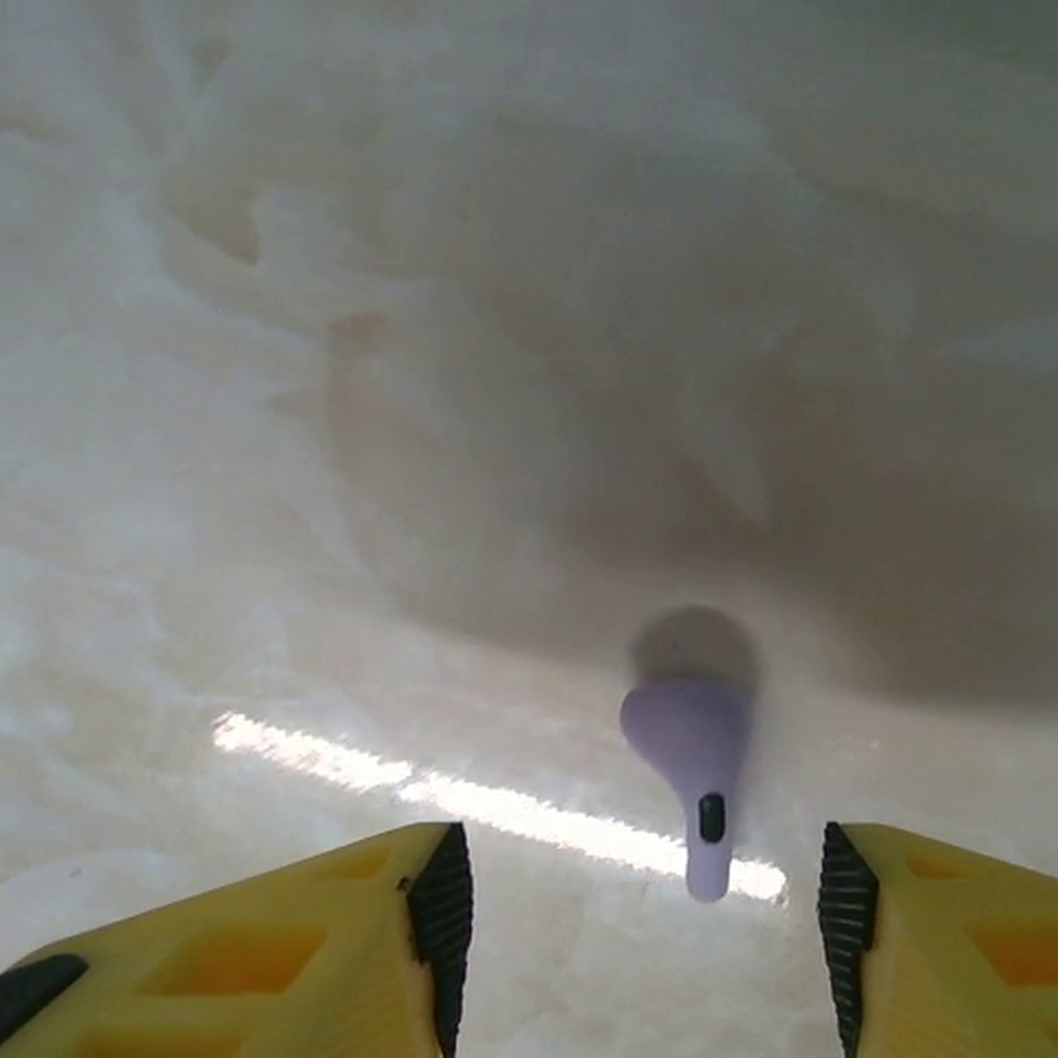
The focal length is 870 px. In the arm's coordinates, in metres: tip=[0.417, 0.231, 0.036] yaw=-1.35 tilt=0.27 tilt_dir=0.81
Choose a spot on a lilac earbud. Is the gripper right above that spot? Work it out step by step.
Lilac earbud: at (686, 737)
Where the gripper would land: (662, 806)
Offset right in the image ≈ 0.002 m
Offset up in the image ≈ 0.010 m
Image right, in the arm's axes = (cos(yaw), sin(yaw)) = (cos(-1.35), sin(-1.35)) = (0.219, -0.976)
Image up, in the arm's axes = (-sin(yaw), cos(yaw)) = (0.976, 0.219)
Move = offset right × image right + offset up × image up = 0.002 × (0.219, -0.976) + 0.010 × (0.976, 0.219) = (0.010, 0.000) m
New position = tip + move = (0.417, 0.231) + (0.010, 0.000) = (0.427, 0.231) m
Length of the move = √(0.010² + 0.000²) = 0.010 m
Lined up (within 0.02 m)? 0.010 < 0.02, so yes
